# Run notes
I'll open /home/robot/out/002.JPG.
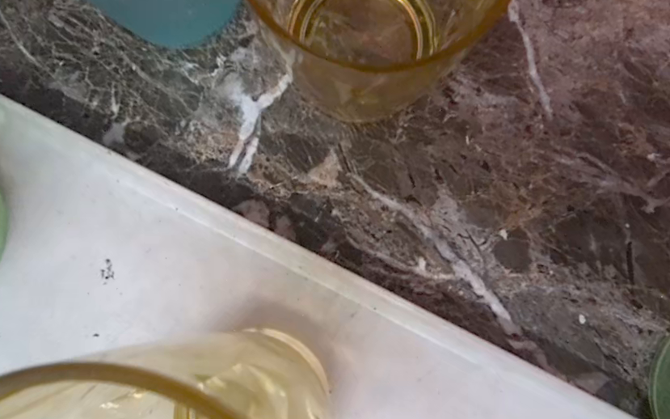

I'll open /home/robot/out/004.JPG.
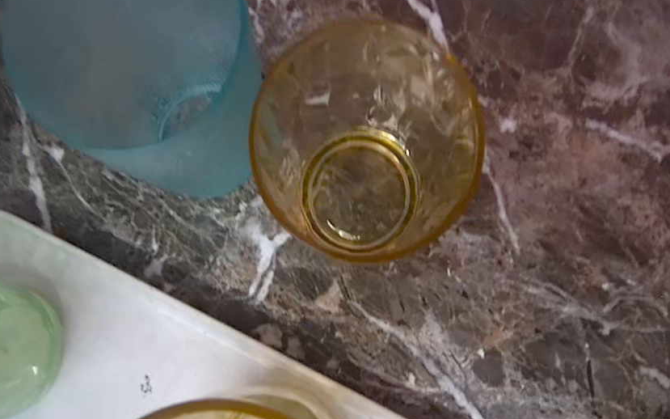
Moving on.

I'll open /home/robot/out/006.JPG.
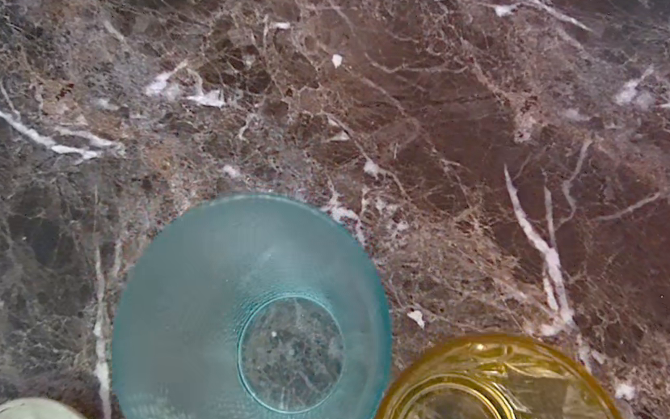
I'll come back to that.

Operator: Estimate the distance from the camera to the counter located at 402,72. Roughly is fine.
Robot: 30 cm
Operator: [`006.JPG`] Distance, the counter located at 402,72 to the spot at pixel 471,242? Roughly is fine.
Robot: 9 cm
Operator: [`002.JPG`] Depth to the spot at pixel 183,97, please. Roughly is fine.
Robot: 24 cm
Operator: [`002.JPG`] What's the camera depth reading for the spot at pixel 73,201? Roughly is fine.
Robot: 23 cm
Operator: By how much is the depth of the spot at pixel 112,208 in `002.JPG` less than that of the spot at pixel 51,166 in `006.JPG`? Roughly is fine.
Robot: 6 cm
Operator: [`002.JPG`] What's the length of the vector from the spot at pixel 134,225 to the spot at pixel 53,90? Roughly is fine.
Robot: 7 cm
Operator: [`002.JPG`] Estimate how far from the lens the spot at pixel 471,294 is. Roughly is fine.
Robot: 23 cm
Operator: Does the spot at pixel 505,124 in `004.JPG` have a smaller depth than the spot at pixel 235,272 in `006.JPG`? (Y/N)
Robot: N
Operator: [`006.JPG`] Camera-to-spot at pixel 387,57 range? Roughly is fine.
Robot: 30 cm
